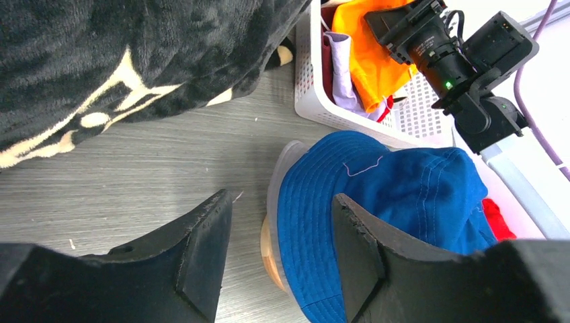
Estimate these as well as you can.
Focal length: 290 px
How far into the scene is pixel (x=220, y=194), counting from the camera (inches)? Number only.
5.4
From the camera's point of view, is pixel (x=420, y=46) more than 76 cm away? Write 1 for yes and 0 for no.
0
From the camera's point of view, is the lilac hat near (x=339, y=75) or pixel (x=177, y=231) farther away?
lilac hat near (x=339, y=75)
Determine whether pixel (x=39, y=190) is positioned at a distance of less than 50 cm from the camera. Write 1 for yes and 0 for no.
1
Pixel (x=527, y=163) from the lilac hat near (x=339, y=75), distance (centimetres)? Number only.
26.5
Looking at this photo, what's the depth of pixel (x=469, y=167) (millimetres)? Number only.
239
